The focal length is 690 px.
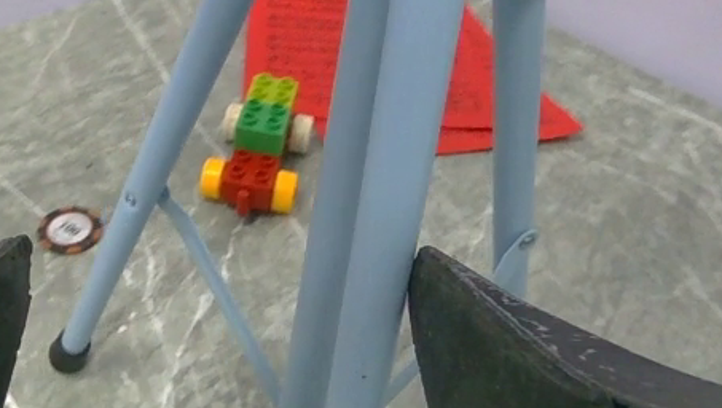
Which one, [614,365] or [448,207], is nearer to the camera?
[614,365]

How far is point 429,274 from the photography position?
0.448 feet

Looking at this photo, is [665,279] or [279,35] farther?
[279,35]

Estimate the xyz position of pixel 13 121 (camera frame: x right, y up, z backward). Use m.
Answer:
(-0.259, 0.061, -0.478)

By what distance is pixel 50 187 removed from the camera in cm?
43.7

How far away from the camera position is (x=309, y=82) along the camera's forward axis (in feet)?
1.881

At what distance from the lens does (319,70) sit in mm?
589

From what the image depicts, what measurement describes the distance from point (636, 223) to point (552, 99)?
147mm

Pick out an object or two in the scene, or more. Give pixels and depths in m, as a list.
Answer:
- small toy car [257,149]: 0.455 m
- poker chip [69,231]: 0.410 m
- blue leg [370,270]: 0.152 m

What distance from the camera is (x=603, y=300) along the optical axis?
1.496ft

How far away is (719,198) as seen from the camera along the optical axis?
554 mm

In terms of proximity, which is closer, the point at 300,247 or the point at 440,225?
the point at 300,247

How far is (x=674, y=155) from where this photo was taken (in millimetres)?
584

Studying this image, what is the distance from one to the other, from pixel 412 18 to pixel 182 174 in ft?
1.158

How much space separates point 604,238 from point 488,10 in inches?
12.37

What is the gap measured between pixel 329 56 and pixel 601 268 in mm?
283

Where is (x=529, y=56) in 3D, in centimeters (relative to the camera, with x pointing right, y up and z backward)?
(4.9, 4.4, -21.1)

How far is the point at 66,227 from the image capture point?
16.24 inches
